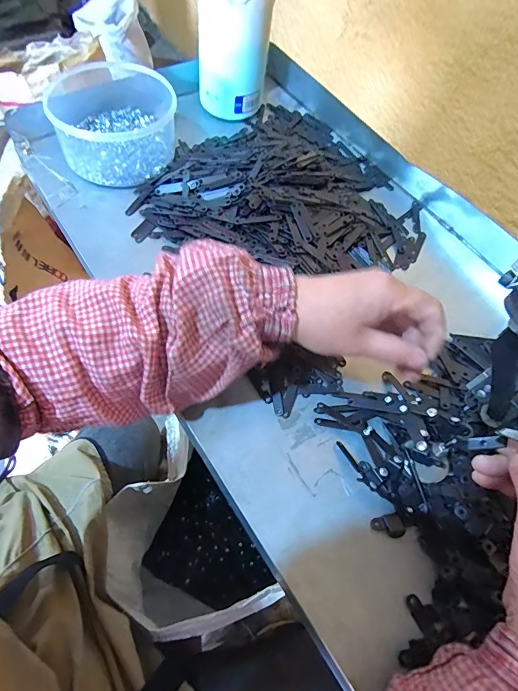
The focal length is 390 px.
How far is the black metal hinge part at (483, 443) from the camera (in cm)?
27.8
